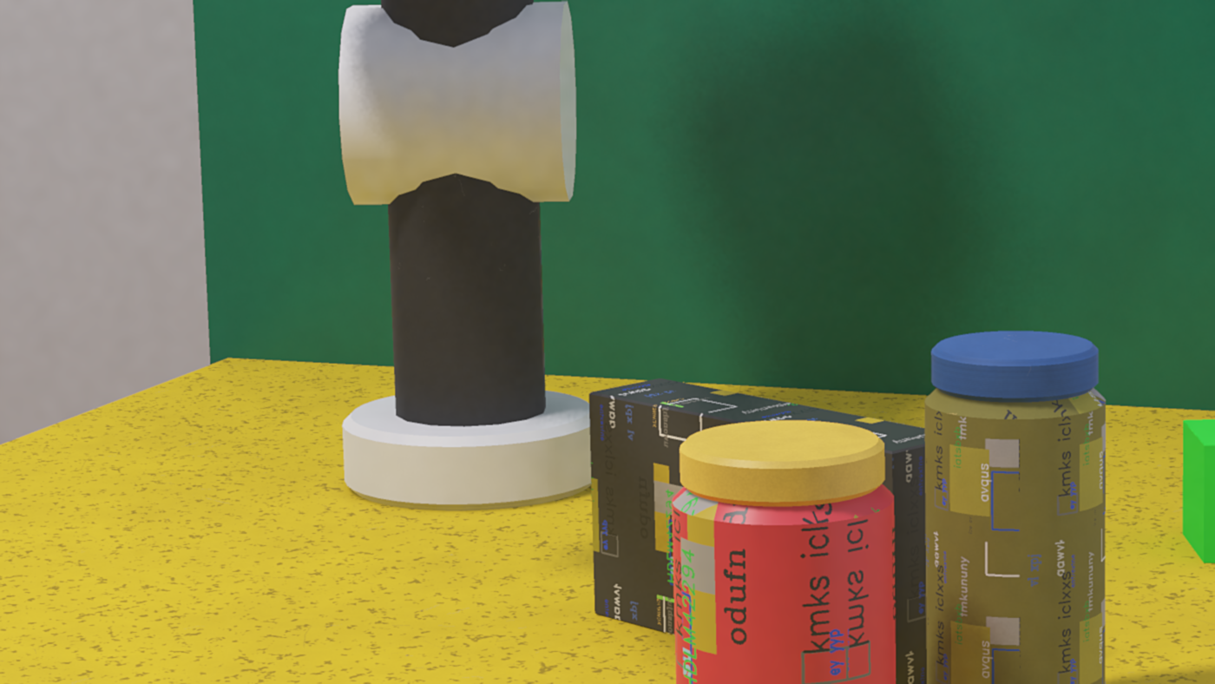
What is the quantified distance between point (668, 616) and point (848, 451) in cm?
24.4

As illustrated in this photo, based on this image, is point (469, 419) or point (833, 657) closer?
point (833, 657)

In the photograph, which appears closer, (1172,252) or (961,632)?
(961,632)

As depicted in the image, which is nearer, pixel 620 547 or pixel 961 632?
pixel 961 632

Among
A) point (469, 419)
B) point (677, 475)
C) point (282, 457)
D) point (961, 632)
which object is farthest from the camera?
point (282, 457)

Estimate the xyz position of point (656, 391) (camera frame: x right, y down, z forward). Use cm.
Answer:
(2.0, 2.0, 133.4)

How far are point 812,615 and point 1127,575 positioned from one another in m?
0.34

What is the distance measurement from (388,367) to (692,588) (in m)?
0.80

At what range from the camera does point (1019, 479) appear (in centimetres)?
114.6

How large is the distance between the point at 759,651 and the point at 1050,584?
0.405 feet

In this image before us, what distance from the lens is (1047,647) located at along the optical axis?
3.798ft

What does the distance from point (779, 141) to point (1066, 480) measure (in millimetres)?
649

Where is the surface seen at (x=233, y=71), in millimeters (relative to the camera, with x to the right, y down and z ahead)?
(-212, -153, 1894)

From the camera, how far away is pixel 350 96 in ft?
4.98

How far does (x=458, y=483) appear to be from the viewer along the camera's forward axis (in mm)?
1532

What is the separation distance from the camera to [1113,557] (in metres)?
1.42

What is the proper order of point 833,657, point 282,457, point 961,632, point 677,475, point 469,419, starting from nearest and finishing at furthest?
point 833,657, point 961,632, point 677,475, point 469,419, point 282,457

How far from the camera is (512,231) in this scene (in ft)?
5.07

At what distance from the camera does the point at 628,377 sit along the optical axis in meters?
1.83

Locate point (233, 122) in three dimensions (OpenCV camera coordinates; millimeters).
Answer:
(-213, -125, 1900)

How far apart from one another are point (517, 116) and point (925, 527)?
0.37 meters

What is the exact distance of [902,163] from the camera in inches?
69.01

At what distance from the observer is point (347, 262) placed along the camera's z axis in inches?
74.33
